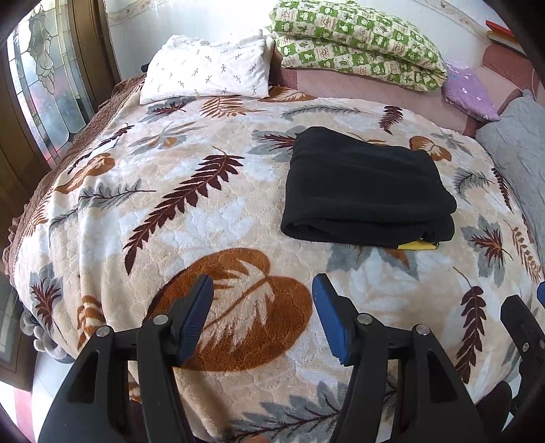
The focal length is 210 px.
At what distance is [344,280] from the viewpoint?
0.178 meters

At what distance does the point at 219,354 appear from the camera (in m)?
0.139

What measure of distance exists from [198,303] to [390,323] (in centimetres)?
16.3

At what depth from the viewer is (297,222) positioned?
0.186 m

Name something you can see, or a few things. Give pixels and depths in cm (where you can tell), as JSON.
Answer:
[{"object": "leaf-patterned blanket", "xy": [191, 218], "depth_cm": 22.7}, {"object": "white pillow", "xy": [208, 68], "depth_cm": 43.1}, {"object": "folded green checked quilt", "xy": [358, 37]}, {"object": "black pants", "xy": [366, 189], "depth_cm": 19.2}, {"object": "purple folded cloth", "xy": [470, 95]}, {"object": "stained-glass window", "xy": [41, 75]}]

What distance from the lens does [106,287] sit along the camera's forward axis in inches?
6.40

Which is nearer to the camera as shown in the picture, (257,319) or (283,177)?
(257,319)

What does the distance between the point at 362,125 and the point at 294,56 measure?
10.53 inches

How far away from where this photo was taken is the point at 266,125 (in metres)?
0.379

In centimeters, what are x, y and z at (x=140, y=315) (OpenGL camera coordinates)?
(-10.9, -8.2, -15.2)

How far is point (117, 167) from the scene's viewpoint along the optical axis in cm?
31.1

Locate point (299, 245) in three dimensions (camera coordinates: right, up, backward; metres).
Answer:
(0.037, -0.021, -0.205)

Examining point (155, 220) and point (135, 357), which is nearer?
point (135, 357)

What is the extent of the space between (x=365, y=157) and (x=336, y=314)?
0.193 meters

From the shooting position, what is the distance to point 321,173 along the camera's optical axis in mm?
207

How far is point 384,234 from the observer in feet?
0.598

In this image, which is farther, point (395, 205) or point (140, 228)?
point (140, 228)

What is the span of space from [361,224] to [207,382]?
0.193 m
